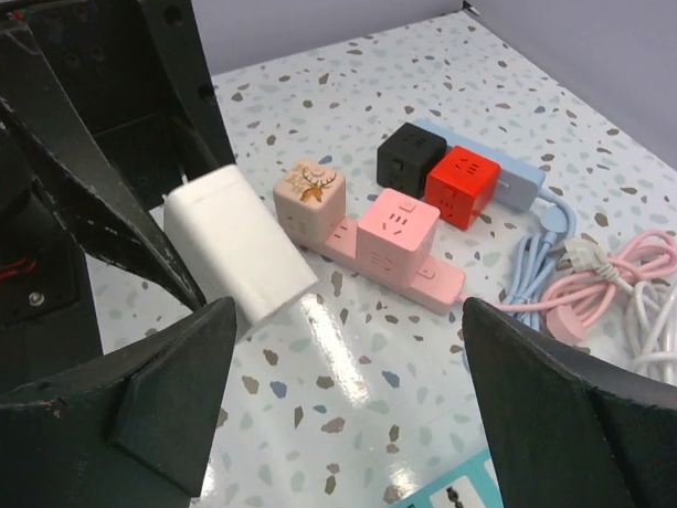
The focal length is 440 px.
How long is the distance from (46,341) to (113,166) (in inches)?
13.11

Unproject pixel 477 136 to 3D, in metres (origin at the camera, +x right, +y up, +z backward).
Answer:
(0.191, 0.161, -0.589)

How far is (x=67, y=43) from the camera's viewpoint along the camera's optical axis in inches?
6.72

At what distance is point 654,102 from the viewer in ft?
1.884

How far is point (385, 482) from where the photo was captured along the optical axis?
1.139ft

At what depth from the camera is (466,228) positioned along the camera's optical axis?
48.6 cm

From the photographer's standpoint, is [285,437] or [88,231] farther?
[285,437]

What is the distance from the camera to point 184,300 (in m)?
0.184

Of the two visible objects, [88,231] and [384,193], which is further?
[384,193]

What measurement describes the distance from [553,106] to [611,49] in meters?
0.107

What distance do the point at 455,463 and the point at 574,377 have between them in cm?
31.8

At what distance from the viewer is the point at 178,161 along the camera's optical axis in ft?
0.755

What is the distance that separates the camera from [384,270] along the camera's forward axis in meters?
0.412

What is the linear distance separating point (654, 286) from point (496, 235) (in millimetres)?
159

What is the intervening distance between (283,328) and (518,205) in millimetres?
299

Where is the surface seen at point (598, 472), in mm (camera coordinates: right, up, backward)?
(40, -34, -65)

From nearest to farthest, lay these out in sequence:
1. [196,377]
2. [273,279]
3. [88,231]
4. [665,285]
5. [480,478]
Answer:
[196,377]
[273,279]
[88,231]
[480,478]
[665,285]

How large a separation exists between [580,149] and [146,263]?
578 mm

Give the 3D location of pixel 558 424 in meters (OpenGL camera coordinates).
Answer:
(0.041, -0.032, -0.078)

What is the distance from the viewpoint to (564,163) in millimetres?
555

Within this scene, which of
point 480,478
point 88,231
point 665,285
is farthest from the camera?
point 665,285

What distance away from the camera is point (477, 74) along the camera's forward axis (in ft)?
2.217
